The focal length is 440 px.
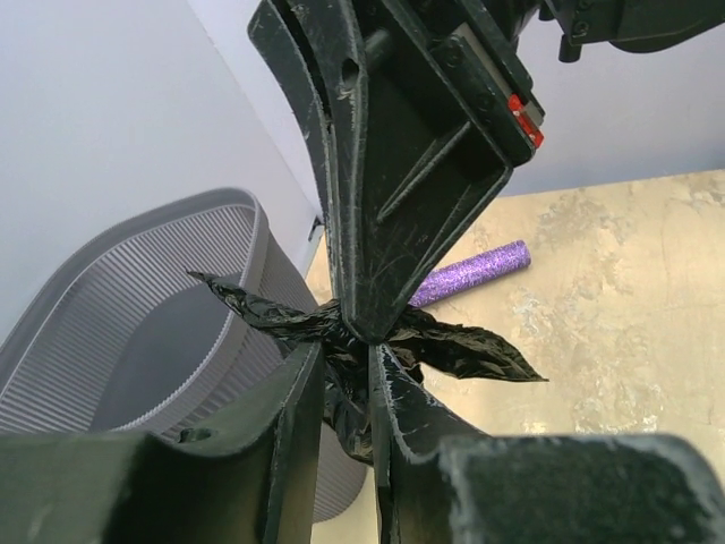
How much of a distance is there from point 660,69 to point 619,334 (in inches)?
13.27

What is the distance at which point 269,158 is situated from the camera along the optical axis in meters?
0.76

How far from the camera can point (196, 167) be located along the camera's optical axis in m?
0.61

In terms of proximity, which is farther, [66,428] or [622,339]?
[622,339]

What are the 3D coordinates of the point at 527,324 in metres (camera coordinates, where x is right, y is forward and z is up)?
(0.195, 0.546, -0.061)

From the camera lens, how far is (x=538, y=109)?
154 mm

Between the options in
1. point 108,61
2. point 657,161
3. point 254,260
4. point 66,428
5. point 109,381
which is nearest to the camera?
point 254,260

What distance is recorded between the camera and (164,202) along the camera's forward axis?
0.56 meters

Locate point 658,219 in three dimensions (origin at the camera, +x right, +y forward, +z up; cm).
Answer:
(38.1, 57.7, 7.4)

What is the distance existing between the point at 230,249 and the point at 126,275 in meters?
0.12

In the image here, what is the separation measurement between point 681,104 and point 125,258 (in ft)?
2.32

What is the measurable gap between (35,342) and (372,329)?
16.27 inches

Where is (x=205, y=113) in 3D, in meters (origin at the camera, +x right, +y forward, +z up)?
(-0.237, 0.632, 0.233)

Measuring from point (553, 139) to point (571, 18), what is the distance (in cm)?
49.7

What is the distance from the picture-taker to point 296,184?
0.82 metres

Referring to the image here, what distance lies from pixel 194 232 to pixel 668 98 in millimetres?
612

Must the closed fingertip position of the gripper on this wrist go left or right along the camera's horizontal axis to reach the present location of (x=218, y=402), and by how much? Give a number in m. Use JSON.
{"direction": "left", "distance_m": 0.092}

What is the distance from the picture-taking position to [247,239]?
453 millimetres

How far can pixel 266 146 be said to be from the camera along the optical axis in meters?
0.75

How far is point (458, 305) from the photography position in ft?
1.98

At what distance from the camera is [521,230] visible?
650 mm

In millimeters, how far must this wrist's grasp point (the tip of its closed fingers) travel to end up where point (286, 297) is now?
240

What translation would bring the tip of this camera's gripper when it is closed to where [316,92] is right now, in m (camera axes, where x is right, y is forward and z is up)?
(-0.010, 0.000, 0.086)

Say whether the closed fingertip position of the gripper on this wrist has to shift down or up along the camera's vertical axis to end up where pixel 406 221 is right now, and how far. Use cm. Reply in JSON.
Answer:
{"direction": "up", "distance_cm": 4.2}

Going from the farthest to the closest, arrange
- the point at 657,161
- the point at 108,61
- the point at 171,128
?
the point at 657,161 → the point at 171,128 → the point at 108,61

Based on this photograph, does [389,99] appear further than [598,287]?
No

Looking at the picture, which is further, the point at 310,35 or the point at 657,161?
the point at 657,161
